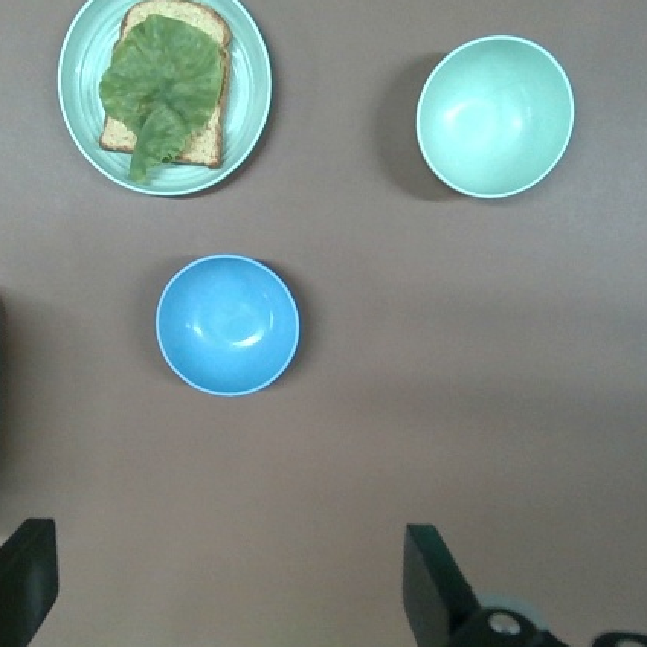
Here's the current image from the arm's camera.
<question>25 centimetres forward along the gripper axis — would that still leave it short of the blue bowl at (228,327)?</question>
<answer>yes</answer>
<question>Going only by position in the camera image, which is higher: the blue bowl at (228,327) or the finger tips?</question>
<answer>In the camera image, the blue bowl at (228,327) appears higher than the finger tips.</answer>
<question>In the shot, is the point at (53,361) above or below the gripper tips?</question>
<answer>In the shot, the point at (53,361) is above the gripper tips.</answer>
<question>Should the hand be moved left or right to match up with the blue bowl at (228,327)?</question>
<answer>Left for the blue bowl at (228,327).</answer>
